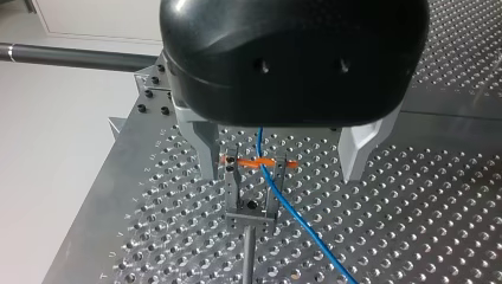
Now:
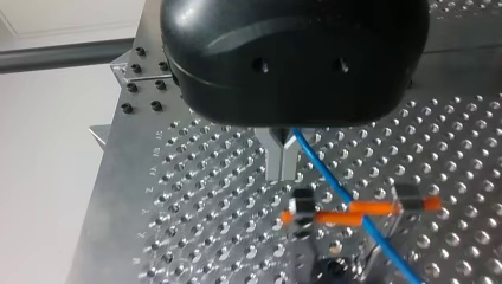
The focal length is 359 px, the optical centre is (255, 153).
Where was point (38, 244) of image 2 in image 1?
[27, 225]
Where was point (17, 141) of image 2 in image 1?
[28, 128]
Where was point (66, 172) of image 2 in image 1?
[68, 164]
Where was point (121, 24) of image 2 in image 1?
[146, 41]
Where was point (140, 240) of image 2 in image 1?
[132, 204]
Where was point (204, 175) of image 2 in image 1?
[190, 167]
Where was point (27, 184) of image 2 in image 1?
[29, 168]
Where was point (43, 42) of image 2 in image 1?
[71, 43]
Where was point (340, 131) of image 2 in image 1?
[301, 154]
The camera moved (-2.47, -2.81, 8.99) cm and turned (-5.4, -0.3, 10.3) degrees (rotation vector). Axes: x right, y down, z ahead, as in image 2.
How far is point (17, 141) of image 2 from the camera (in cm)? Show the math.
Same point in image 1: (28, 128)
Lens distortion: small
Without the rotation = (28, 128) rotated by (5.4, 0.3, -10.3) degrees = (25, 135)
Parallax in x = 25 - 17 = 8 px, too small to triangulate
Estimated depth ≈ 134.9 cm
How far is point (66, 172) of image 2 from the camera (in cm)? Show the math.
Same point in image 1: (68, 164)
Lens distortion: small
Without the rotation = (68, 164) rotated by (5.4, 0.3, -10.3) degrees = (73, 163)
Parallax in y = 163 - 172 = -9 px, too small to triangulate
Estimated depth ≈ 124.5 cm
